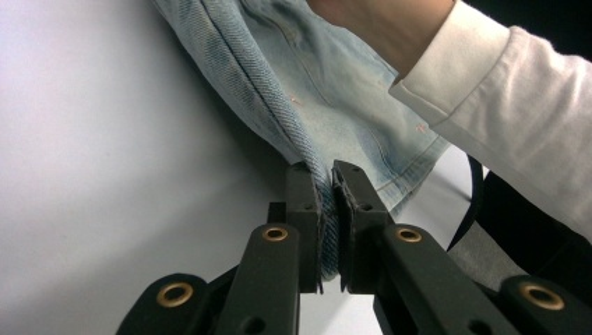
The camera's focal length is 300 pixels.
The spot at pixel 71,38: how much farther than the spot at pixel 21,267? It's 7.9 centimetres deeper.
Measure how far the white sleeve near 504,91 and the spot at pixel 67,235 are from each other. 25.8 centimetres or so.
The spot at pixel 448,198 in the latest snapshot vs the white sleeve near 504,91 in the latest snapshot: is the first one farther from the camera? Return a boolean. true
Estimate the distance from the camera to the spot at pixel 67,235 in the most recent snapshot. Estimated at 13.5 centimetres.
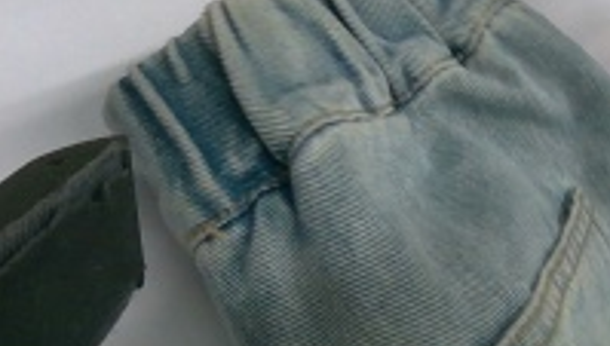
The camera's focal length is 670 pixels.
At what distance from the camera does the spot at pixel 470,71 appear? I'd say 19.1 centimetres.
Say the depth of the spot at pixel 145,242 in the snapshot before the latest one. Looks like 15.0 centimetres.
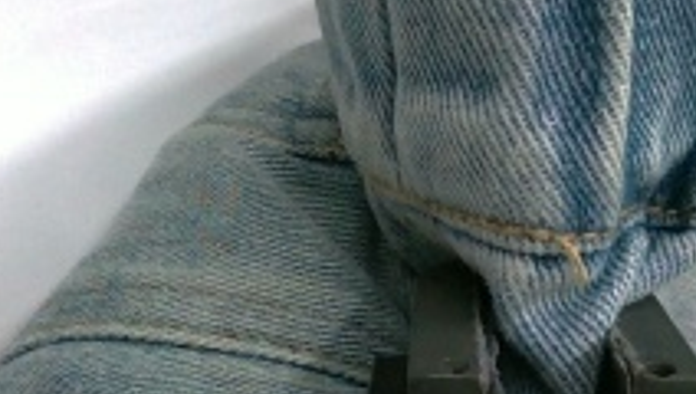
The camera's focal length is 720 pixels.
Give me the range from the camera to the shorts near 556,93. Maybe 7.8 centimetres.
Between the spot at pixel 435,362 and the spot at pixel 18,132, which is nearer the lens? The spot at pixel 435,362 is in front.
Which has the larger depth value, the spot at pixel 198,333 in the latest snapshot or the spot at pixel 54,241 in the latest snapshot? Farther: the spot at pixel 54,241 in the latest snapshot
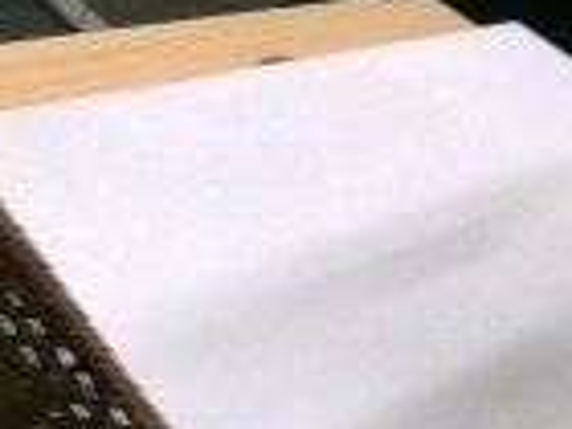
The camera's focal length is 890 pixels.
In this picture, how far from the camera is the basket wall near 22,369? It's roughly 23.3 centimetres from the lens.
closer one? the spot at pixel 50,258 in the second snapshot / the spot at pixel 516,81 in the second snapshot The spot at pixel 50,258 in the second snapshot, it seems.
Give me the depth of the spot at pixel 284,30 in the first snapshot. The camera is 28.4 centimetres from the spot at pixel 284,30 in the first snapshot.
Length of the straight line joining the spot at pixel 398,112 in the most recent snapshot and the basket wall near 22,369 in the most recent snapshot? I get 40.7 centimetres.
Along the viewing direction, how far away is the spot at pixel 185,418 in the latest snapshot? The depth is 35.2 centimetres.
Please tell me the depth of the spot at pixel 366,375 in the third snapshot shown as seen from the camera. The camera is 9.4 centimetres from the spot at pixel 366,375 in the third snapshot shown.
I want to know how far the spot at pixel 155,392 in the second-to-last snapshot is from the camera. Estimated at 8.6 centimetres.
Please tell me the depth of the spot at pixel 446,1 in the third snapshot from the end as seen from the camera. It's roughly 19.0 centimetres from the lens.
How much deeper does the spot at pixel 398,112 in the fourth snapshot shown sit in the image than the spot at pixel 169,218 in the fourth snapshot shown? Approximately 15.2 centimetres.
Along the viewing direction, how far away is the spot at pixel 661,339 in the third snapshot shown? About 8.0 centimetres.
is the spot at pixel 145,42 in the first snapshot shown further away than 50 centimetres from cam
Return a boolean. false
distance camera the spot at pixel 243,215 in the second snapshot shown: Close to 16.6 centimetres.
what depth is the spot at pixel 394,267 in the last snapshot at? It's about 46.9 centimetres away.
